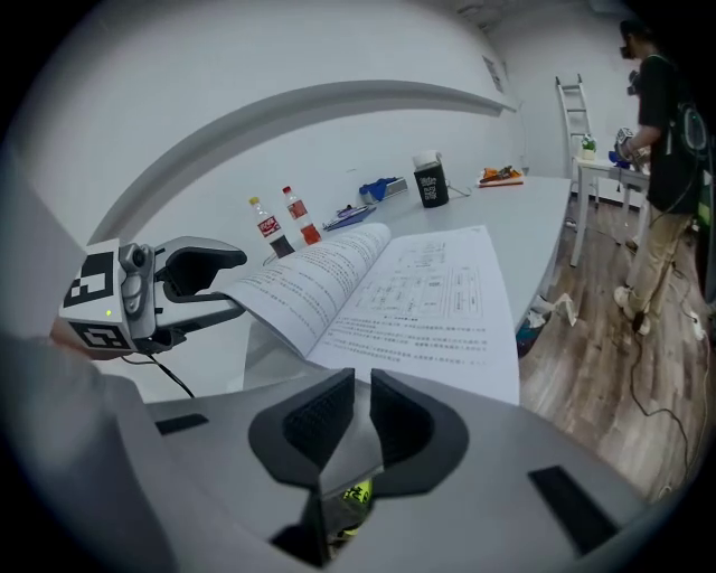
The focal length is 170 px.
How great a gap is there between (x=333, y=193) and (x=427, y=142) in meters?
0.96

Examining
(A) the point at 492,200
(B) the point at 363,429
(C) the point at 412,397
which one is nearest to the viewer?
(C) the point at 412,397

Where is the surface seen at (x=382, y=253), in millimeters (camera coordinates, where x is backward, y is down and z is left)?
(-311, -62, -43)

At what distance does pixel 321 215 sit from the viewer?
98.2 centimetres

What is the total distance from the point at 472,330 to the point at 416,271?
4.59 inches

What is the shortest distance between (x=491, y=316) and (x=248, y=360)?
0.31 meters

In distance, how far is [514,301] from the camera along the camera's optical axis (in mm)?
129

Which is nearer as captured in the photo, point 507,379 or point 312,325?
point 507,379

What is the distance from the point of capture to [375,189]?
91.8cm

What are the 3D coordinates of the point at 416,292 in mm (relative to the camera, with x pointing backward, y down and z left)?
(-192, 7, -67)

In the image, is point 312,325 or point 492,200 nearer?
point 312,325

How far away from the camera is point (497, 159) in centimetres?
152.8

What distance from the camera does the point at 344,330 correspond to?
0.19 metres

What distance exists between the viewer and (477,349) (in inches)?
4.34

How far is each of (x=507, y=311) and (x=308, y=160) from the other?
1127 millimetres

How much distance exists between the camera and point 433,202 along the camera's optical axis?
17.50 inches

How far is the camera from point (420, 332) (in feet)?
0.48
